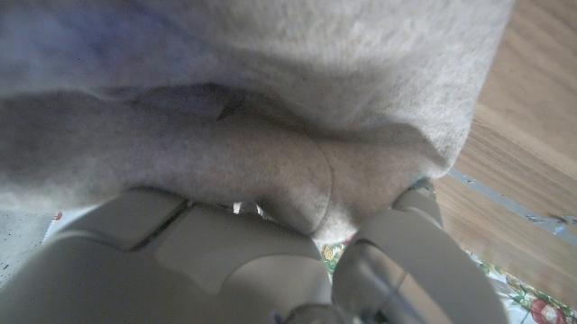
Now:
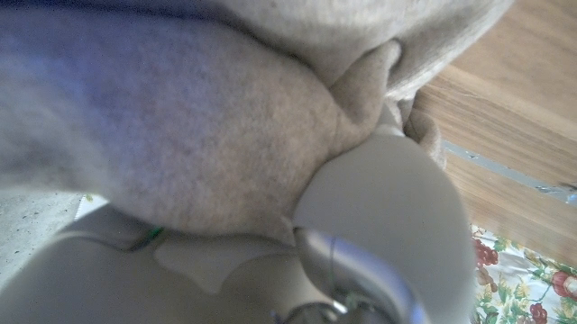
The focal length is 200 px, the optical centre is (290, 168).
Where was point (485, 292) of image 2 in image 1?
hidden
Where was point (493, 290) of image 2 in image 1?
hidden
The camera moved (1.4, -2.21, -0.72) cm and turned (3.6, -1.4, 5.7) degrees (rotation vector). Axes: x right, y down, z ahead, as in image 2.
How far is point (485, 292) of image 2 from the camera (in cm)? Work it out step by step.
Match in image 1: hidden, so can't triangulate
Depth ≈ 46.0 cm
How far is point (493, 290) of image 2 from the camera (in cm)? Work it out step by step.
Match in image 1: hidden, so can't triangulate
Depth ≈ 46.4 cm
